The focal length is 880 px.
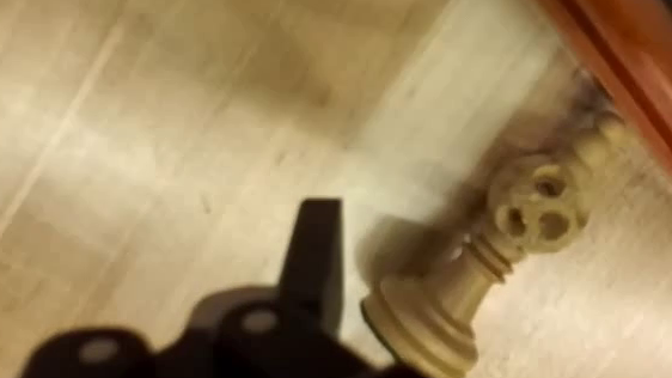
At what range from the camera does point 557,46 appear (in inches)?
7.25

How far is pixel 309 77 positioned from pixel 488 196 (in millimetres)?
46

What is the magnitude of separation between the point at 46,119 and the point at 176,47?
3.1 centimetres

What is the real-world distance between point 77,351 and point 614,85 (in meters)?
0.116

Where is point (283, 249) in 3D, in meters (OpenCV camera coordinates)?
(-0.011, 0.013, 0.201)

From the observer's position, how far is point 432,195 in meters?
0.196

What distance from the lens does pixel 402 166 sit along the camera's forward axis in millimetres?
194

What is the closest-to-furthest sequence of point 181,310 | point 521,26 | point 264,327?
point 264,327 → point 521,26 → point 181,310

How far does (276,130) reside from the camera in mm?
191

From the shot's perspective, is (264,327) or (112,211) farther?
(112,211)

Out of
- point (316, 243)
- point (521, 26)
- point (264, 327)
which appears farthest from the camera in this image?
point (521, 26)

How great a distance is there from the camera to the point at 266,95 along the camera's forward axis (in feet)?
0.616

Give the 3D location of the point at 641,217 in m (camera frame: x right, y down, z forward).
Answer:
(0.071, 0.007, 0.198)

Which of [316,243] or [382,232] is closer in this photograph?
[316,243]

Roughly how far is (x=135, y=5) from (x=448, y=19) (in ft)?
0.210

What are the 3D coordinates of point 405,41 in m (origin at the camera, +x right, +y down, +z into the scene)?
(0.015, -0.031, 0.184)

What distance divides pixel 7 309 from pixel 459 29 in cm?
11.7

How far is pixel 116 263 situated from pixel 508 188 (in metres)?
0.088

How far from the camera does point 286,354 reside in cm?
10.9

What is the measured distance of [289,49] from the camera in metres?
0.184

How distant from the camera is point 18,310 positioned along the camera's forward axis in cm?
20.5

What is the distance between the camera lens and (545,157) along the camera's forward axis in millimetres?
186
